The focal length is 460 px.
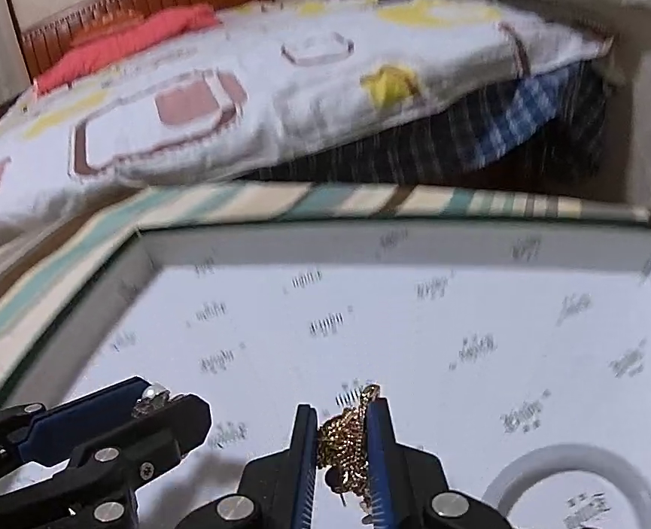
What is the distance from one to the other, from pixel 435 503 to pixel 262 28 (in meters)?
1.25

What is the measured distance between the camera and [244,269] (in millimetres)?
288

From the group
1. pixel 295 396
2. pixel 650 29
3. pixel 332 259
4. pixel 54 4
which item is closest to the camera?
pixel 295 396

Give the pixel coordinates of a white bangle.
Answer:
[572, 500]

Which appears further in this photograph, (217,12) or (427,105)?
(217,12)

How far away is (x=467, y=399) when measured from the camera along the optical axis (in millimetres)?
179

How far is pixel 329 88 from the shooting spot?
0.61 m

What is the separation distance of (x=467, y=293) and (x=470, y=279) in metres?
0.01

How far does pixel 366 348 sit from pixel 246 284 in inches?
3.70

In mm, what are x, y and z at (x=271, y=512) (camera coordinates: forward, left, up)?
(78, 11, -46)

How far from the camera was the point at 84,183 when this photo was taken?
51.3 cm

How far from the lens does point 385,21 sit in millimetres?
773

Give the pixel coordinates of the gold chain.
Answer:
[346,444]

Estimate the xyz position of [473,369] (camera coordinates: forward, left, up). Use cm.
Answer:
(19.0, -6.5, -4.5)

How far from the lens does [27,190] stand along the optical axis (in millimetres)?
514

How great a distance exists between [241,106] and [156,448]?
1.844 feet

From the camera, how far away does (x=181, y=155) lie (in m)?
0.55

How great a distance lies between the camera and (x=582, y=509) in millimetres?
127

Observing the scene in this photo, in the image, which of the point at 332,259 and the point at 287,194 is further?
the point at 287,194
